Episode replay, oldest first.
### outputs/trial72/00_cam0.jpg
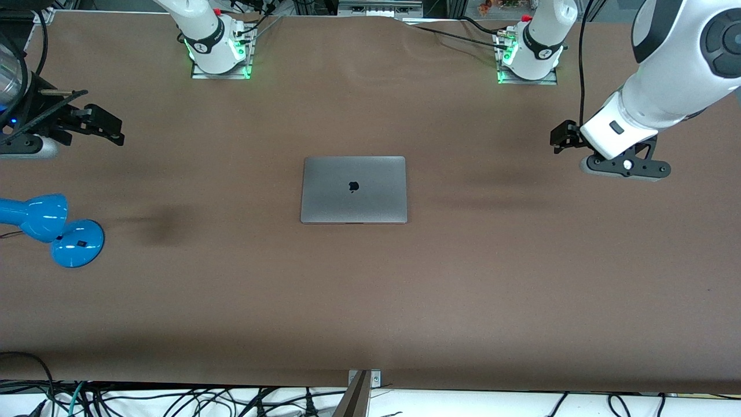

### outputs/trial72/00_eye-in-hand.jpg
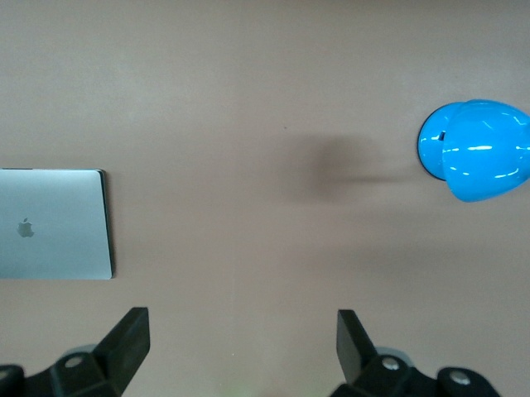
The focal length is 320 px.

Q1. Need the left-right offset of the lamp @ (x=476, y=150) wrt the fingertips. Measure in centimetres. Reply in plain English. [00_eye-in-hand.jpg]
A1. The side-to-side move that centers the gripper on the lamp @ (x=476, y=150) is 23.7 centimeters to the right.

